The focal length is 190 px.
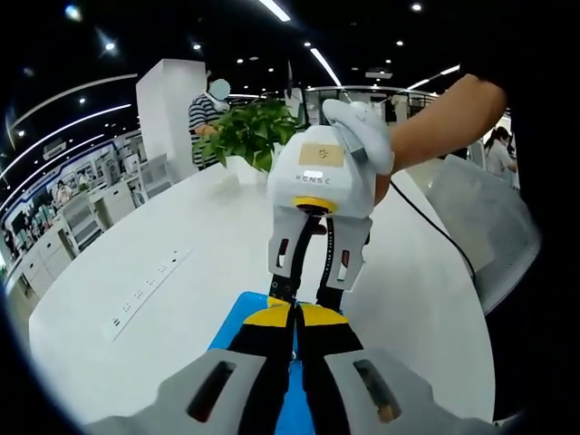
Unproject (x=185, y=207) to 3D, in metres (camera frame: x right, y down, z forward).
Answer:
(-0.397, -0.041, 0.620)

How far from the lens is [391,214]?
434mm

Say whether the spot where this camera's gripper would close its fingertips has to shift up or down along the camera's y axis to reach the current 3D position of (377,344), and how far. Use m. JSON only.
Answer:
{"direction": "down", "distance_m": 0.095}

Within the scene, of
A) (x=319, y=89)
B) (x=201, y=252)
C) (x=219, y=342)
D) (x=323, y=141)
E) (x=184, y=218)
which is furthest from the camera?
(x=319, y=89)

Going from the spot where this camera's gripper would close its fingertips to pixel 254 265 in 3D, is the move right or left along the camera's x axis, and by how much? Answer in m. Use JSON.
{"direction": "left", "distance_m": 0.075}

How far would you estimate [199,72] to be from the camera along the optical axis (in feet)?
8.119

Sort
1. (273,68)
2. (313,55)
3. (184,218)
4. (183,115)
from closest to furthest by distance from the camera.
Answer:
(184,218)
(183,115)
(313,55)
(273,68)

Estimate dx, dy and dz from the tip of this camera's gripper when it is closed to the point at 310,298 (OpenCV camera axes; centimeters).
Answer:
(2.0, 5.8, 14.4)

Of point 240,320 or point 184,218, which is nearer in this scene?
point 240,320

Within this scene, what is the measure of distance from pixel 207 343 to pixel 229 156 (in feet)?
1.967

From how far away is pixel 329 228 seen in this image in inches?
6.38

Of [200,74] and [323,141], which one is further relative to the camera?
[200,74]

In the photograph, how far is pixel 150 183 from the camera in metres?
1.935

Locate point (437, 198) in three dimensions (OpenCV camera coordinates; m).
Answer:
(0.417, -0.059, 0.441)

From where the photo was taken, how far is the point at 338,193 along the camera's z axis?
0.100m

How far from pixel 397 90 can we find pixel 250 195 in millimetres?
5945

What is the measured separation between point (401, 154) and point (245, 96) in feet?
17.645

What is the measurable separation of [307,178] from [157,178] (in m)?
2.679

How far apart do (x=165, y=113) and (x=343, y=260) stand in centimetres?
330.9

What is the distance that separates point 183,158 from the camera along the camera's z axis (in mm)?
2605

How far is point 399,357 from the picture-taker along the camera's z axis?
0.155 m

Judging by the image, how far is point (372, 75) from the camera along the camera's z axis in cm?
397.6

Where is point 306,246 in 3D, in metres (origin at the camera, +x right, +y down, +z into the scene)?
(0.012, 0.025, 0.172)

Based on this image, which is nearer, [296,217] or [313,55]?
[296,217]

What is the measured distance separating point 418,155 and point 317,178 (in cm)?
15.4

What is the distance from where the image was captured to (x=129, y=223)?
57.0 centimetres

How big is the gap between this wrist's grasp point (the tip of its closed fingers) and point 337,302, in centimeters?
5.2
